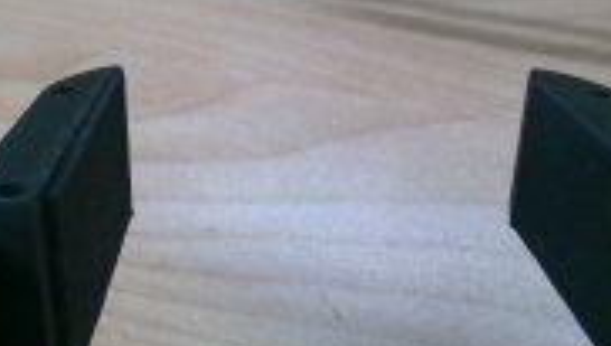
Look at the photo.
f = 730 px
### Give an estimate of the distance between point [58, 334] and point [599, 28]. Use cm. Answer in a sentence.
The real-world distance between point [58, 334] and point [599, 28] is approximately 14.7 centimeters.

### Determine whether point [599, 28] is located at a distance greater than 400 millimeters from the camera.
No

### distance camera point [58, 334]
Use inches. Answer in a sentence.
In this image, the depth of point [58, 334] is roughly 2.9 inches.

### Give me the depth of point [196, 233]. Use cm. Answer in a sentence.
From the viewpoint of this photo, point [196, 233] is 16.9 centimeters away.

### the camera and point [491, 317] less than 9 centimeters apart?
No

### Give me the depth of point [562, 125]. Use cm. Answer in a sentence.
Point [562, 125] has a depth from the camera of 9.0 centimeters.

